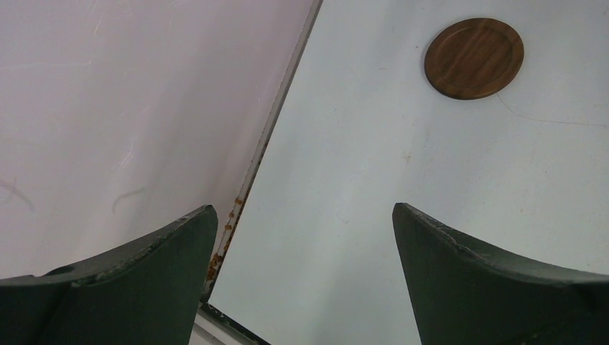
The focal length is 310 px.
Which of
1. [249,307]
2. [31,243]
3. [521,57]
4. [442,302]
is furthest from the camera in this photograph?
[249,307]

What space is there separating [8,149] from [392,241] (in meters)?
0.325

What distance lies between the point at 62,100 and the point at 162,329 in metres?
0.233

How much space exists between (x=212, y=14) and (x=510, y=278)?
0.358m

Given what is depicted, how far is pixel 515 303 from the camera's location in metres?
0.062

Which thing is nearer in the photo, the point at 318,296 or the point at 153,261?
the point at 153,261

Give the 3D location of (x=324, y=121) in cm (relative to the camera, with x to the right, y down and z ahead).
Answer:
(2.1, -6.2, 37.0)

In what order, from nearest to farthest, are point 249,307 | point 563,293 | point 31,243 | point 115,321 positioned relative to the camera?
point 563,293 → point 115,321 → point 31,243 → point 249,307

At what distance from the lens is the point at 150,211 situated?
0.337m

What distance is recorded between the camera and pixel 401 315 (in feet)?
0.943

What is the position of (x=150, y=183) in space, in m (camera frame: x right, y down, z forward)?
(-0.166, 0.011, 0.327)

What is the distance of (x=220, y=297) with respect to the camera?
14.61 inches

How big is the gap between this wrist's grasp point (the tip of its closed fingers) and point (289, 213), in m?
0.213

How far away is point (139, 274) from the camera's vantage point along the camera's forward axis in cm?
8.2

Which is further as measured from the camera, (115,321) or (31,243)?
(31,243)

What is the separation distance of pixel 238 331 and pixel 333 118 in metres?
0.272

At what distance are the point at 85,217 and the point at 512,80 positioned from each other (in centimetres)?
42.2

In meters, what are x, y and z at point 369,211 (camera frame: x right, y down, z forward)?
(0.066, 0.040, 0.323)

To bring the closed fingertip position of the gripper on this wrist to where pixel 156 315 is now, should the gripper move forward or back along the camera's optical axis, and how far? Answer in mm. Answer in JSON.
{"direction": "back", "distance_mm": 58}

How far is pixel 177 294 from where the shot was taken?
104 mm

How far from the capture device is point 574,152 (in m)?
0.263

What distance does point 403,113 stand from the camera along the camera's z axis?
332 mm

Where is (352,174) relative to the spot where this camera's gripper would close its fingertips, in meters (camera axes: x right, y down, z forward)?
(0.052, -0.018, 0.190)

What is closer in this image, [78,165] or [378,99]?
[78,165]

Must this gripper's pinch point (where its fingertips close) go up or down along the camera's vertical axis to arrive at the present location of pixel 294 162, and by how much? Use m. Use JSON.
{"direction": "up", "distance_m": 0.032}

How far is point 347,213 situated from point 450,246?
0.793ft

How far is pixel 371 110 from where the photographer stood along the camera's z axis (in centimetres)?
34.8
